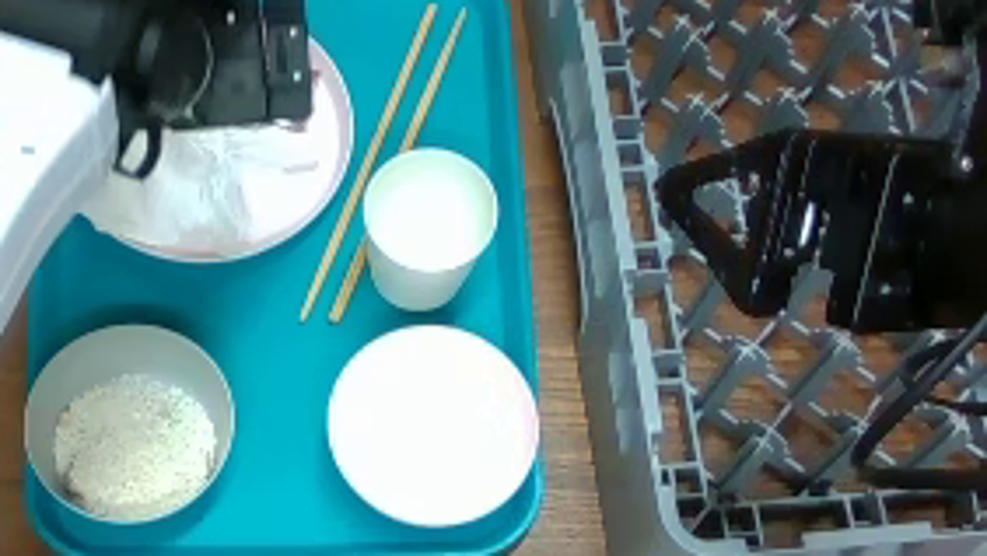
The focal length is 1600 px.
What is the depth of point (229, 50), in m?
0.746
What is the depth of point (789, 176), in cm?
54.9
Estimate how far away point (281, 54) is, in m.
0.764
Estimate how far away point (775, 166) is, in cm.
55.4
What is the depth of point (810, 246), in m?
0.564
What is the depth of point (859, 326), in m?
0.560
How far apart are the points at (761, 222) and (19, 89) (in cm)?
26.2
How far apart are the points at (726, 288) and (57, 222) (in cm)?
24.4
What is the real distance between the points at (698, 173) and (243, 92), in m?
0.232
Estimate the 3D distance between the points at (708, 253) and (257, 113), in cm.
24.0
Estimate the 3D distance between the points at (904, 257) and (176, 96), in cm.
27.4
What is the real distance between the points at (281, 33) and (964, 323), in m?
0.345
